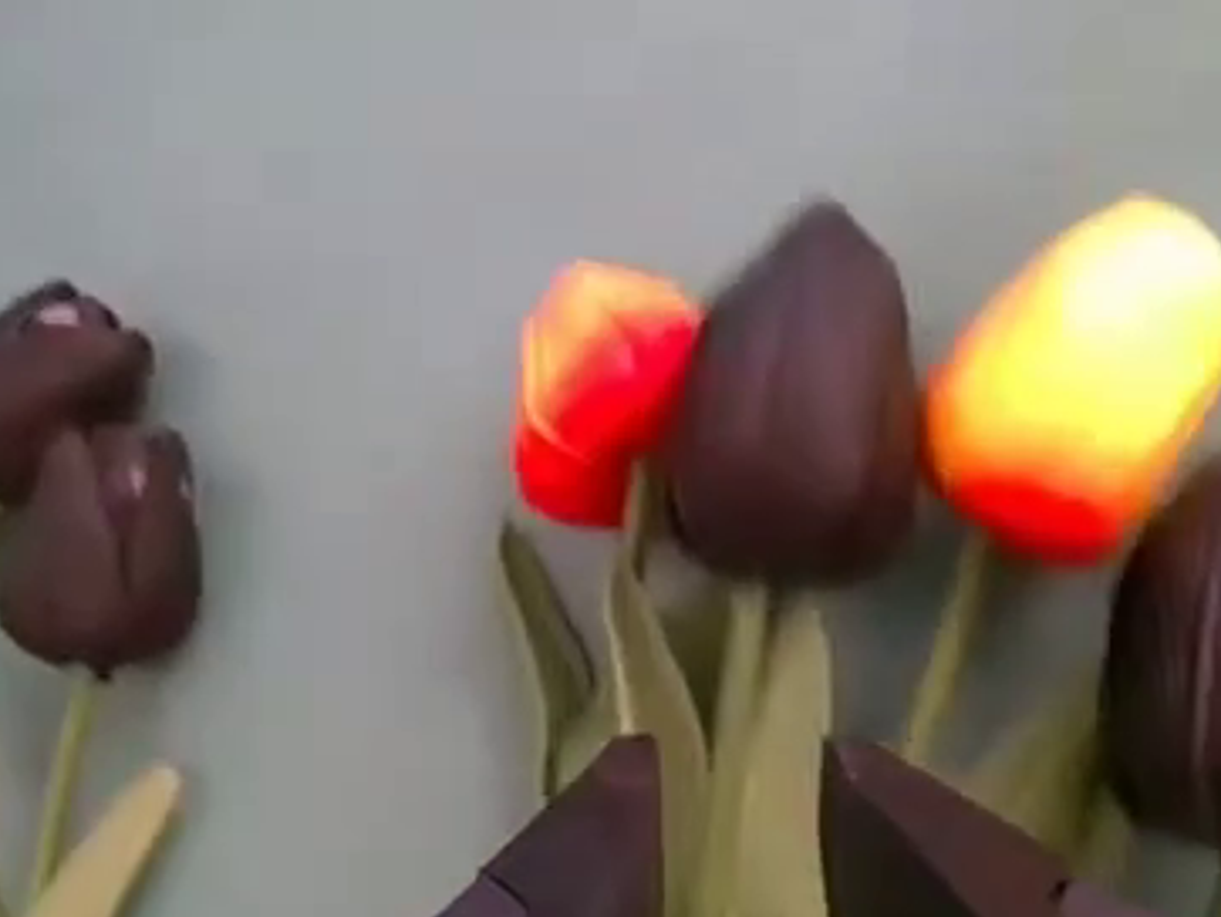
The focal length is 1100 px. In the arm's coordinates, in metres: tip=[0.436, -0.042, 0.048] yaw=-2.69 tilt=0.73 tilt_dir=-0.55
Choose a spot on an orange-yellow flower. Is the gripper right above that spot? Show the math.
Orange-yellow flower: at (1077, 389)
Spot straight below the gripper: (893, 801)
Error right in the image ~ 0.030 m
Error up in the image ~ 0.046 m
Image right, in the arm's axes = (cos(yaw), sin(yaw)) = (cos(-2.69), sin(-2.69)) = (-0.900, -0.436)
Image up, in the arm's axes = (-sin(yaw), cos(yaw)) = (0.436, -0.900)
Move = error right * image right + error up * image up = 0.030 * (-0.900, -0.436) + 0.046 * (0.436, -0.900) = (-0.007, -0.054) m
New position = tip + move = (0.436, -0.042) + (-0.007, -0.054) = (0.429, -0.096) m
Distance to move = sqrt((-0.007)**2 + (-0.054)**2) = 0.054 m
Lined up (within 0.02 m)? 0.054 >= 0.02, so no
